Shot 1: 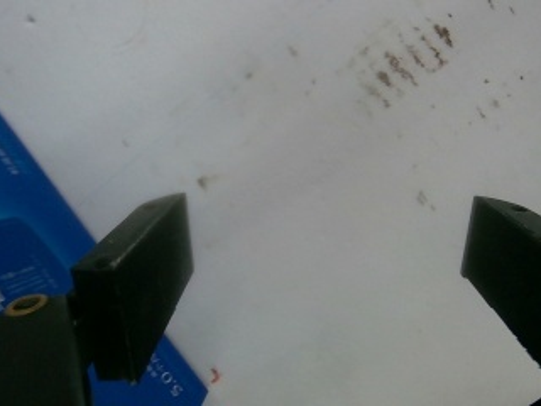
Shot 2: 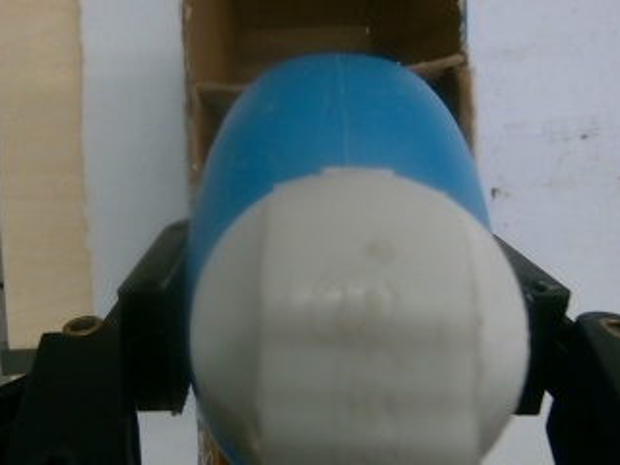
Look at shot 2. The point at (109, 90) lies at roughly 310 mm from the camera.
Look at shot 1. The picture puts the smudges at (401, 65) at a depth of 229 mm.
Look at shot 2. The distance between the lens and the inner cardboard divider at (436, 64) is 147 mm.
